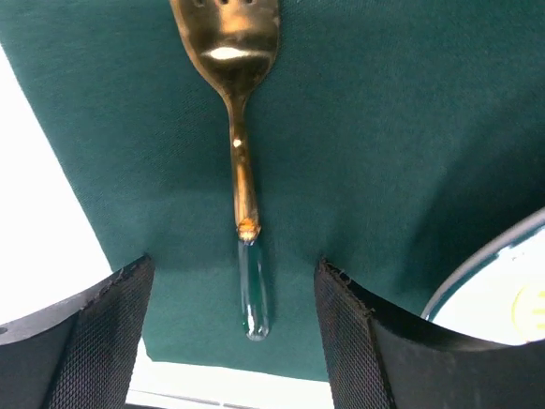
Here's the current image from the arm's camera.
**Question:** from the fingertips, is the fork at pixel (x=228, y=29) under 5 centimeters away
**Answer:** no

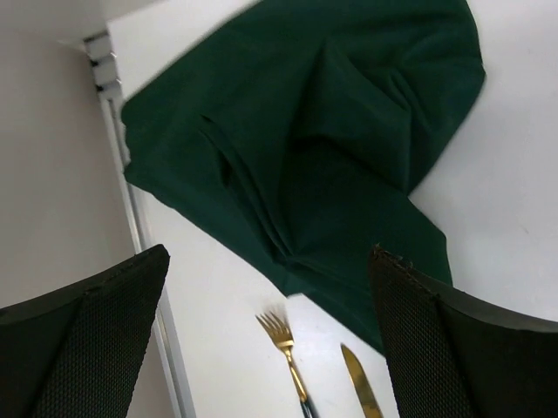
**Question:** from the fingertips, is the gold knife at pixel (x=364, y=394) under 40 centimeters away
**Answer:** yes

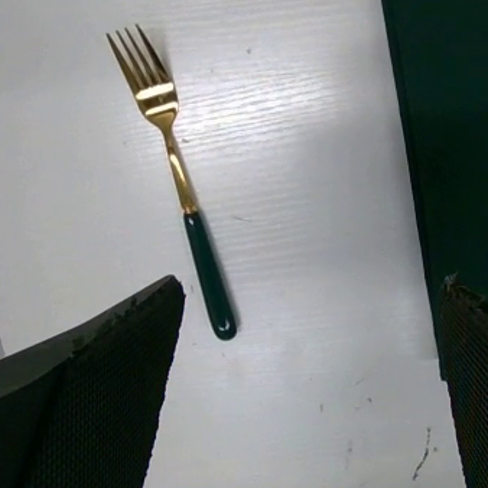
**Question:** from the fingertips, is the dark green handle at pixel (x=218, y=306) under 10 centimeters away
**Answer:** no

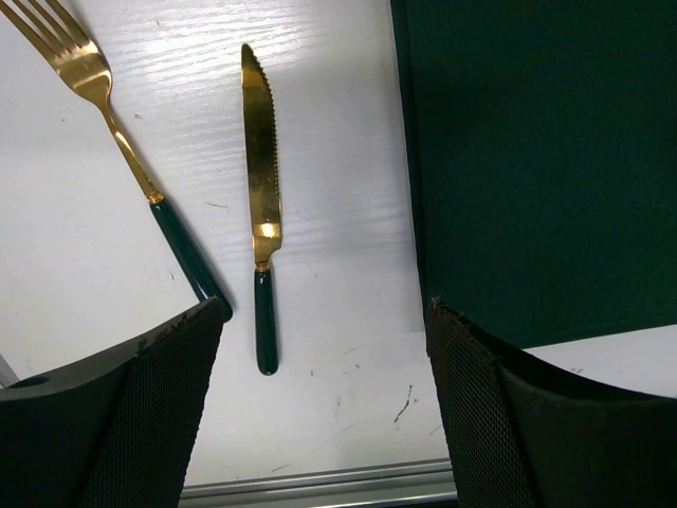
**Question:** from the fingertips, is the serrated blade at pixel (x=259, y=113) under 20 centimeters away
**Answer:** yes

